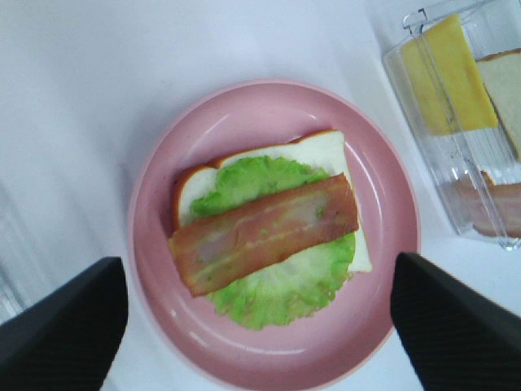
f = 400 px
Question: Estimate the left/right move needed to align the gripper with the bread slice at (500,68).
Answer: Right: 21.8 cm

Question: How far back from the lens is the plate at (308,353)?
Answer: 28.6 cm

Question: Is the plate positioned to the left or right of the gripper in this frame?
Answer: Right

